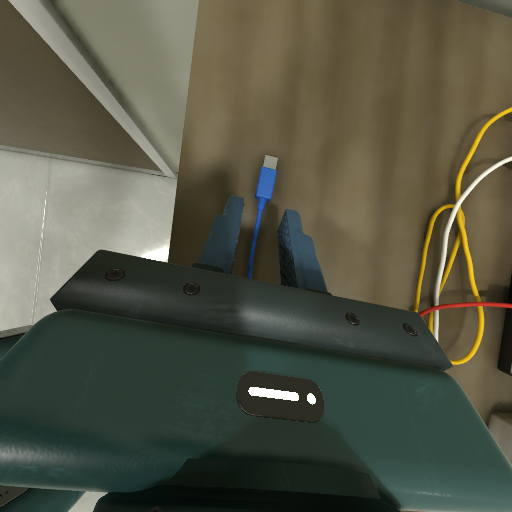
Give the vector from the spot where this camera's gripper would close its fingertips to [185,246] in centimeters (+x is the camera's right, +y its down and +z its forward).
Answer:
(-7.0, 2.0, 4.4)

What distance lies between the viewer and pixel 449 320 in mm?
230

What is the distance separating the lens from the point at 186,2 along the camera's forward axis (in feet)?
0.858

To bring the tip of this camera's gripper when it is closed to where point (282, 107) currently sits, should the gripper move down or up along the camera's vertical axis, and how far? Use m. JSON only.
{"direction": "up", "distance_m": 0.113}

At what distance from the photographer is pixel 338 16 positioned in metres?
0.203

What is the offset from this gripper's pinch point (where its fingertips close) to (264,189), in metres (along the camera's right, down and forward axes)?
(0.004, -0.031, 0.039)

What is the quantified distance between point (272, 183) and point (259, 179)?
12mm

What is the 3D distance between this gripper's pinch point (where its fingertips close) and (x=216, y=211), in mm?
63

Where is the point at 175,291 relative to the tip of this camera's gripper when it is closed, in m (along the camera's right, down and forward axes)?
(-0.026, 0.039, -0.092)

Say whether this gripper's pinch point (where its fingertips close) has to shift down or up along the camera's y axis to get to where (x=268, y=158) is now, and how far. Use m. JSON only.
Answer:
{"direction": "up", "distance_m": 0.059}

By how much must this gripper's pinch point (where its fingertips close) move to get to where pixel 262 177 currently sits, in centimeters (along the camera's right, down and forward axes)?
(0.2, -4.1, 3.8)

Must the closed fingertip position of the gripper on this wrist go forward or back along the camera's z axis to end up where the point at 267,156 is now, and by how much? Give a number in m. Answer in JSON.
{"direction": "forward", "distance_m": 0.040}

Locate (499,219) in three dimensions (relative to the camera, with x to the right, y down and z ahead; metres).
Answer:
(0.270, -0.041, 0.232)

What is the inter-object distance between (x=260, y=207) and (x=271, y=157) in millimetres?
46

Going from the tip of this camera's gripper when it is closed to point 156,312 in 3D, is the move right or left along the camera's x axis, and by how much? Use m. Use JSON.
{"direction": "left", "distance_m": 0.029}

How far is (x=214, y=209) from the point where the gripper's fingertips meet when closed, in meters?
0.065

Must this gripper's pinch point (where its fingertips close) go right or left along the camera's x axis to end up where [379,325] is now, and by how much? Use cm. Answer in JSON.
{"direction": "right", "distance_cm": 3.5}

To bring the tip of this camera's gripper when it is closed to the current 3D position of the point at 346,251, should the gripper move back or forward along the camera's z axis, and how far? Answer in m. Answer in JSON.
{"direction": "forward", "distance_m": 0.063}

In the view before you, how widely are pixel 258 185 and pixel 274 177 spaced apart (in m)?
0.016

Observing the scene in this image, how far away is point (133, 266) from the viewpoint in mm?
61
